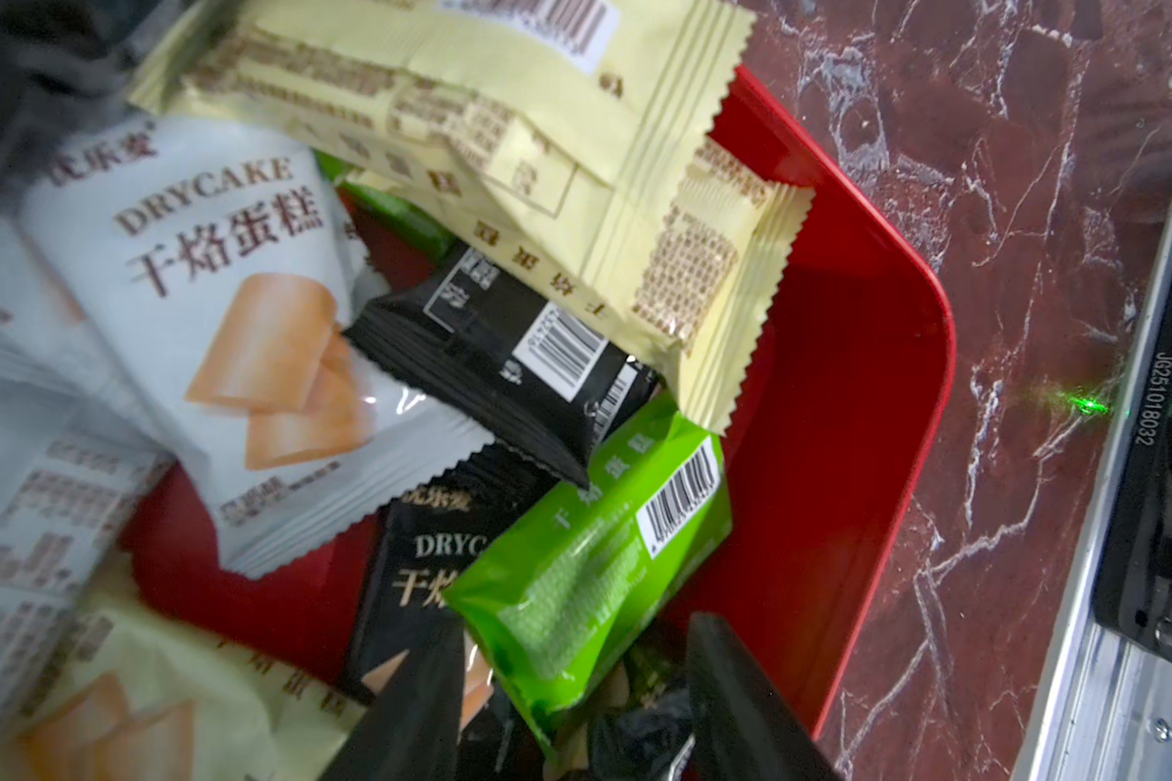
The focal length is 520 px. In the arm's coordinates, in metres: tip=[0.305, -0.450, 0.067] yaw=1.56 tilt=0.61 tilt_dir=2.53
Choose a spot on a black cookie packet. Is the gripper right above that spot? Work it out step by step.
Black cookie packet: pixel (470, 336)
Where the gripper would land: (561, 617)
Offset right in the picture ≈ -0.017 m
Offset up in the picture ≈ 0.052 m
Picture right, in the arm's axes = (cos(yaw), sin(yaw)) = (cos(1.56), sin(1.56)) = (0.011, 1.000)
Picture up, in the arm's axes = (-sin(yaw), cos(yaw)) = (-1.000, 0.011)
Move = offset right * picture right + offset up * picture up = -0.017 * (0.011, 1.000) + 0.052 * (-1.000, 0.011) = (-0.052, -0.016) m
Goal = tip + move = (0.305, -0.450) + (-0.052, -0.016) = (0.253, -0.466) m
Distance to move = sqrt((-0.052)^2 + (-0.016)^2) = 0.054 m
Lined up (within 0.02 m)? 0.054 >= 0.02, so no
